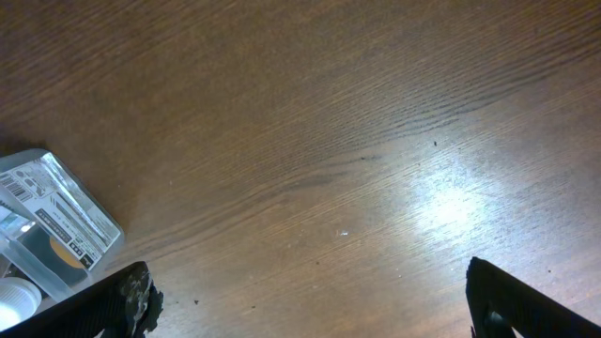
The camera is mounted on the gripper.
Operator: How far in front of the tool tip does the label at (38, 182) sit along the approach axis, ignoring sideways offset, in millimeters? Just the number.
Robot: 130
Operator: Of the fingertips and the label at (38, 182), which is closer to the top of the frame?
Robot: The label at (38, 182)
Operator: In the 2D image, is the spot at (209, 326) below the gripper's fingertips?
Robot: Yes
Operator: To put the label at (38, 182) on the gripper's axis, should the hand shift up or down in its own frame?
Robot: down
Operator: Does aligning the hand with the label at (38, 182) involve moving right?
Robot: No
